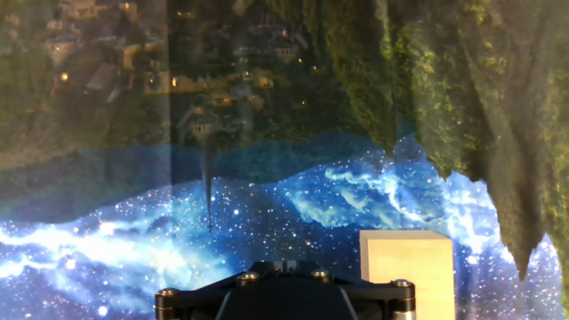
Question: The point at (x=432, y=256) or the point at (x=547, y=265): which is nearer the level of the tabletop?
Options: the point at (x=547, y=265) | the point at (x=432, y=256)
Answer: the point at (x=547, y=265)

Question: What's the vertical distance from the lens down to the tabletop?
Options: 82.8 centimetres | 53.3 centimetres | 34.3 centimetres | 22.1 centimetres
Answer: 34.3 centimetres

